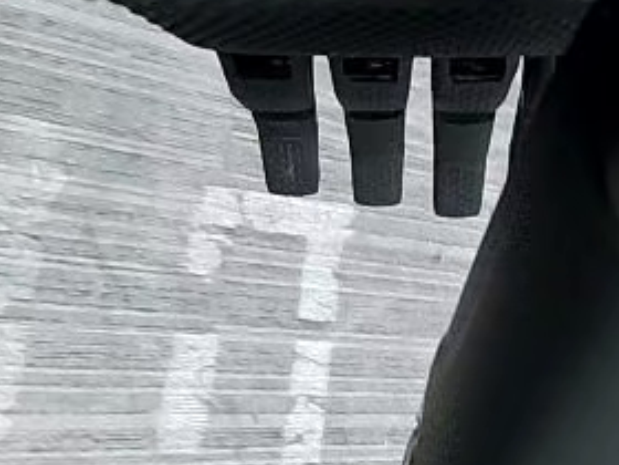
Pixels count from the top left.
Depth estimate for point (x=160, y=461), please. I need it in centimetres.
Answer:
61.7
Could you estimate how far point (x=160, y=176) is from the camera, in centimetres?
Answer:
64.1
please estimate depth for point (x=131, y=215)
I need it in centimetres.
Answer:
62.8
